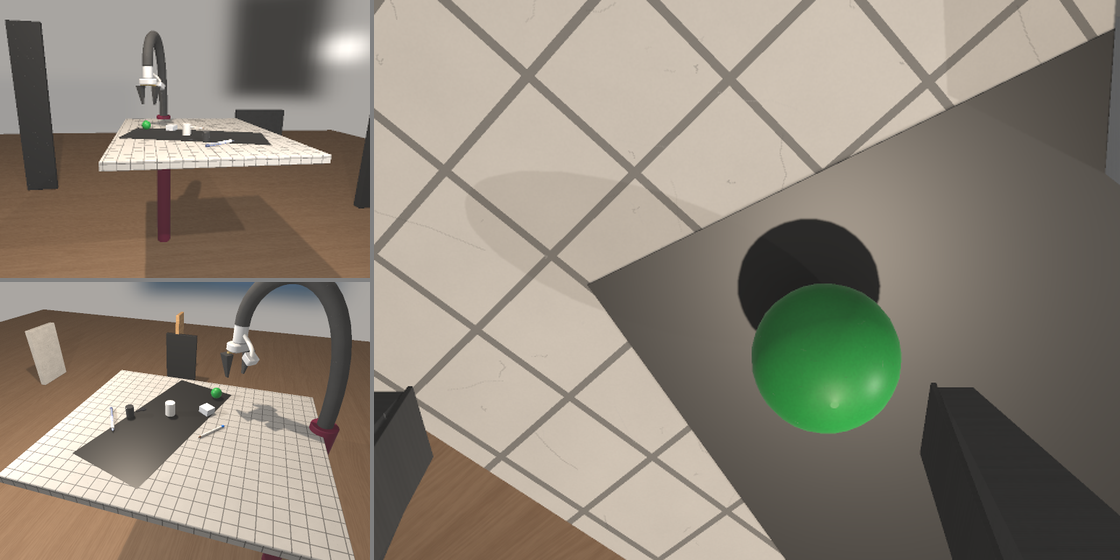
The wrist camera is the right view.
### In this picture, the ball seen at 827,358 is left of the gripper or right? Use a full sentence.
In the photo, the ball seen at 827,358 is found to the right of the gripper.

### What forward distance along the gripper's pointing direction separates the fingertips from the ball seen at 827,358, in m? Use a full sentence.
Along the tool axis, the ball seen at 827,358 sits beyond the tool tip by 0.074 m.

